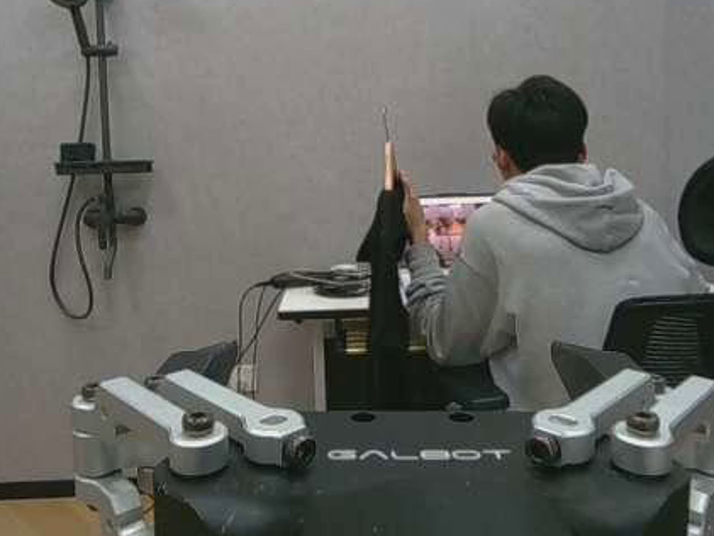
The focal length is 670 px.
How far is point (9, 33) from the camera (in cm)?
215.6
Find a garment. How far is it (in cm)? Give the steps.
Position in the image: (565, 246)
Opposite edges: (437, 362), (646, 205)
Span in pixels = sqrt((646 - 437)^2 + (362 - 205)^2) = 261 px
Actual span: about 49.2 cm
Depth = focal length * actual span / span in pixels = 670 * 49.2 / 261 = 126.3 cm
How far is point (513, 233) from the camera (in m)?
1.188
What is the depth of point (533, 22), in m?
2.221
